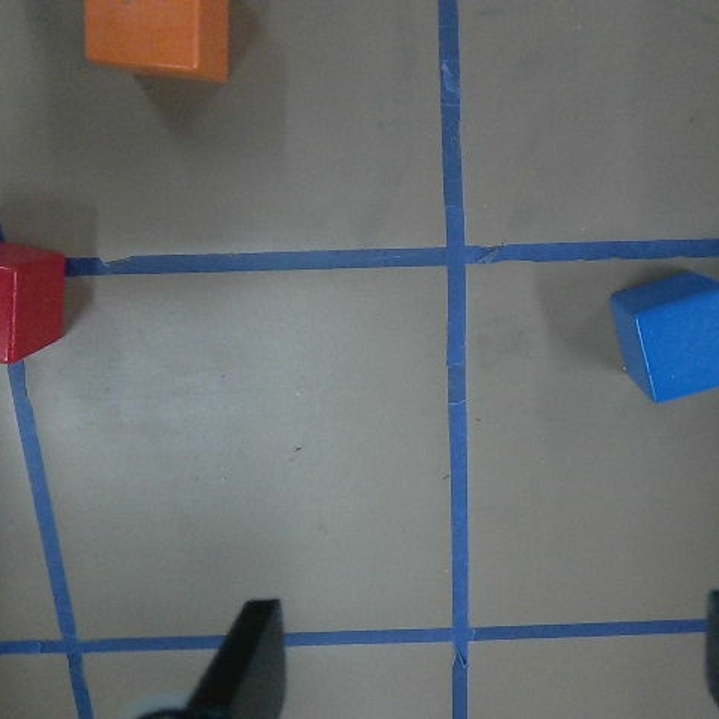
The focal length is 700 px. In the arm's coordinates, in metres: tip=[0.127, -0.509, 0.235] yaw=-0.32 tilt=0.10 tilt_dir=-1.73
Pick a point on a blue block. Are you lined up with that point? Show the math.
Blue block: pixel (677, 322)
Where the gripper would land: (453, 375)
Error right in the picture ≈ 0.107 m
Error up in the picture ≈ 0.036 m
Picture right, in the arm's axes = (cos(yaw), sin(yaw)) = (cos(-0.32), sin(-0.32)) = (0.949, -0.315)
Picture up, in the arm's axes = (-sin(yaw), cos(yaw)) = (0.315, 0.949)
Move = error right × picture right + error up × picture up = 0.107 × (0.949, -0.315) + 0.036 × (0.315, 0.949) = (0.113, 0.000) m
Target = tip + move = (0.127, -0.509) + (0.113, 0.000) = (0.240, -0.509) m
Distance to move = √(0.113² + 0.000²) = 0.113 m
Lined up (within 0.02 m)? 0.113 ≥ 0.02, so no
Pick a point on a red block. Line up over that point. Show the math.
Red block: pixel (8, 283)
Where the gripper would land: (453, 375)
Error right in the picture ≈ -0.210 m
Error up in the picture ≈ 0.063 m
Picture right, in the arm's axes = (cos(yaw), sin(yaw)) = (cos(-0.32), sin(-0.32)) = (0.949, -0.315)
Picture up, in the arm's axes = (-sin(yaw), cos(yaw)) = (0.315, 0.949)
Move = error right × picture right + error up × picture up = -0.210 × (0.949, -0.315) + 0.063 × (0.315, 0.949) = (-0.179, 0.126) m
Target = tip + move = (0.127, -0.509) + (-0.179, 0.126) = (-0.052, -0.383) m
Distance to move = √((-0.179)² + 0.126²) = 0.219 m
Lined up to begin with (within 0.02 m)? 0.219 ≥ 0.02, so no
